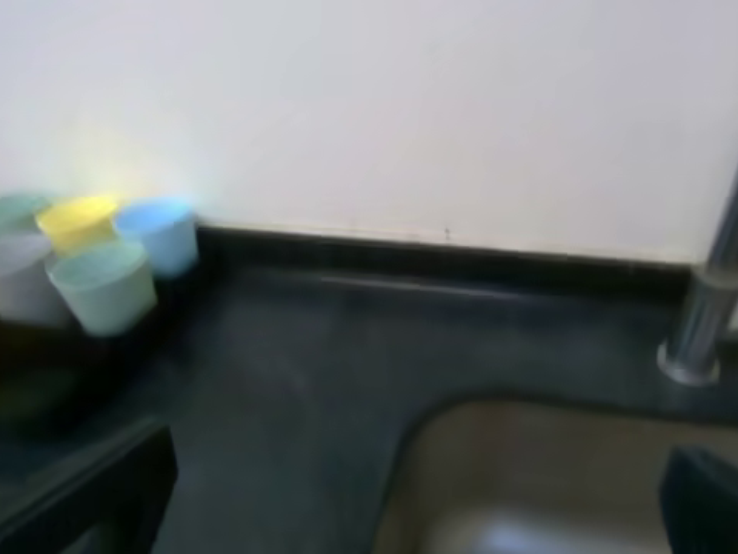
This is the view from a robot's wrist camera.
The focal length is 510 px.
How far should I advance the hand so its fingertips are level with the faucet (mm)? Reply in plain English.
Projected onto the approach axis, the distance from the fingertips to the faucet comes to 255 mm.
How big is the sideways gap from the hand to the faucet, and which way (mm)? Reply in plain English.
To be in line with the faucet, the fingertips should slide 225 mm right.
